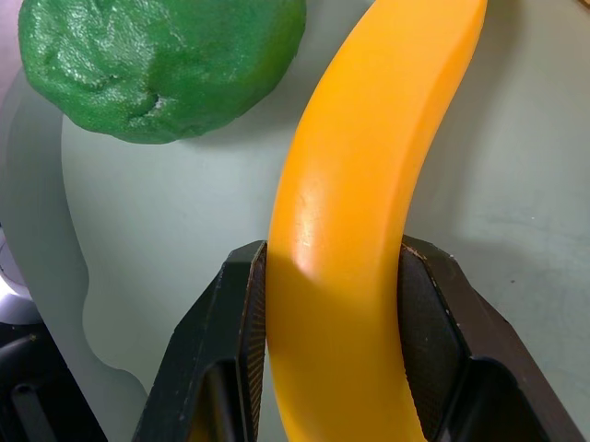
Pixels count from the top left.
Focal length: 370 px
As seen in the photo, which lies farther from the camera: point 81,40 or point 112,215?

Point 112,215.

What's the depth to the banana seen at 369,203? Use centimetres. Round it.

8 centimeters.

